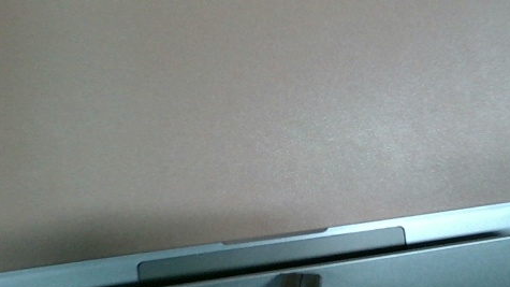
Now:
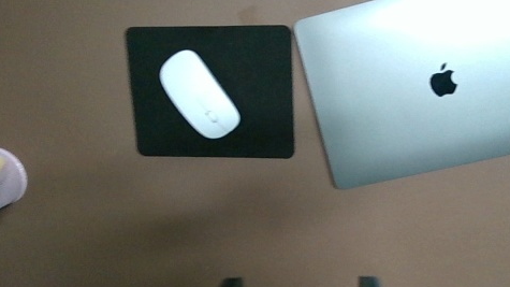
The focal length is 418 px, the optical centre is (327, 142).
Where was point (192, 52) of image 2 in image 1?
out of view
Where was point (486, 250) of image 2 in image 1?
out of view
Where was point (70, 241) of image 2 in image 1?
out of view
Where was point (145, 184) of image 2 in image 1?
out of view
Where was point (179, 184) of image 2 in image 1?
out of view
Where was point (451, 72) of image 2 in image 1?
out of view
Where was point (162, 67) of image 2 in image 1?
out of view
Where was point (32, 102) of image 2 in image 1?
out of view
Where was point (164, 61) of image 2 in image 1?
out of view
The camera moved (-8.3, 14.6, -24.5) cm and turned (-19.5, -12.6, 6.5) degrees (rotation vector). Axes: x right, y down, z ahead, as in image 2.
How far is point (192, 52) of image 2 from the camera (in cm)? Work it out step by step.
Same point in image 1: out of view, so can't triangulate
Estimated depth ≈ 49.4 cm
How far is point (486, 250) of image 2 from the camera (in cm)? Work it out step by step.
Same point in image 1: out of view, so can't triangulate
Estimated depth ≈ 53.4 cm
